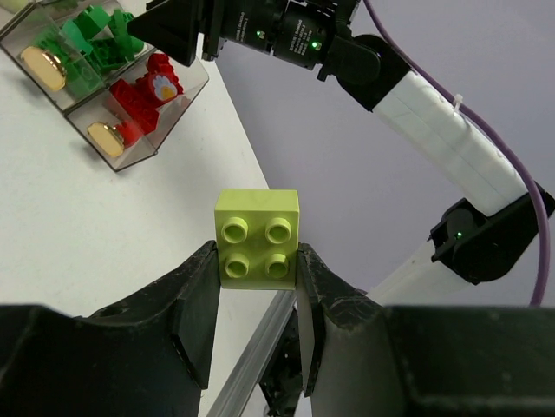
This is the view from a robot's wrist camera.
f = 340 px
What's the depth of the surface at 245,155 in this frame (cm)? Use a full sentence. Looking through the camera, the surface at 245,155 is about 70 cm away.
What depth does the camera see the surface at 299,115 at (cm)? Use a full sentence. Measured from the camera, the surface at 299,115 is 74 cm away.
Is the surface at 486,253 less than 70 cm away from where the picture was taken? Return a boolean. True
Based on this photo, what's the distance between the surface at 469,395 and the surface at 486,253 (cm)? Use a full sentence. The estimated distance from the surface at 486,253 to the surface at 469,395 is 42 cm.
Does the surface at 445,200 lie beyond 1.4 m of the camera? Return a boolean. False
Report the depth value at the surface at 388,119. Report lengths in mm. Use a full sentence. The surface at 388,119 lies at roughly 356 mm from the camera.
